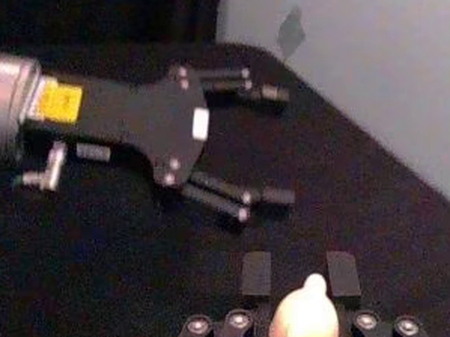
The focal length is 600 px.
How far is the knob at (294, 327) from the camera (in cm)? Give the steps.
Physical size ≈ 1.5 cm
Edge pixels: (270, 327), (339, 327)
Size in pixels = 339 − 270 = 69 px
Depth = focal length × physical size ÷ size in pixels = 600 × 1.5 ÷ 69 = 13.0 cm
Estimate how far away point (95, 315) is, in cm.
36.6
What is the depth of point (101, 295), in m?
0.38
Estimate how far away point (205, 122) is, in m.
0.33
